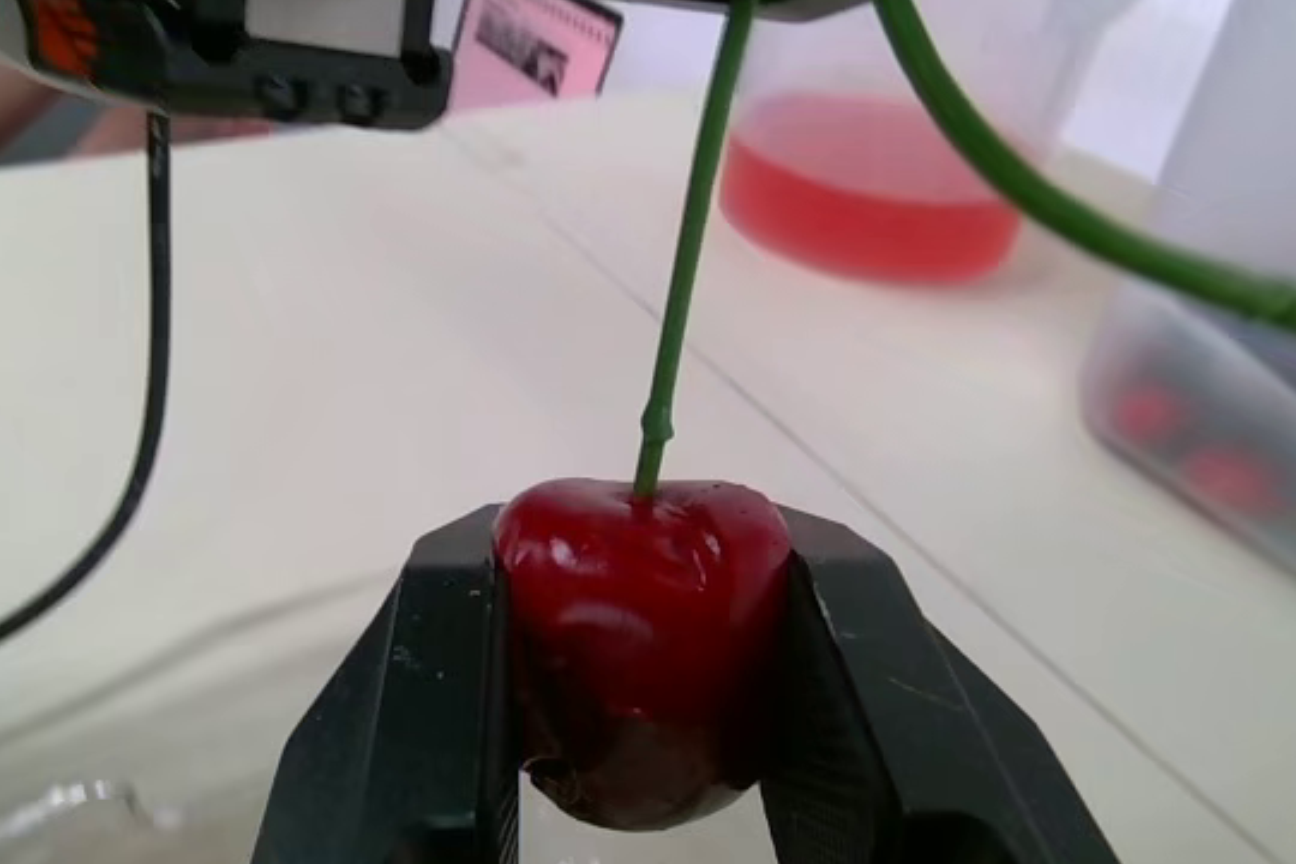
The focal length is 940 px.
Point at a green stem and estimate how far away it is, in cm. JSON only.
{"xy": [738, 32], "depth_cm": 7.5}
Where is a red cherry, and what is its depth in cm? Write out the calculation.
Location: (646, 603)
Edges: (643, 500), (643, 829)
Span in the image = 829 - 500 = 329 px
True span ≈ 2.8 cm
Distance = focal length * true span / span in the image = 940 * 2.8 / 329 = 8.0 cm
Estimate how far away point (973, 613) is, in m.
0.29
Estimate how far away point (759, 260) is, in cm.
46.5
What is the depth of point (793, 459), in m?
0.34
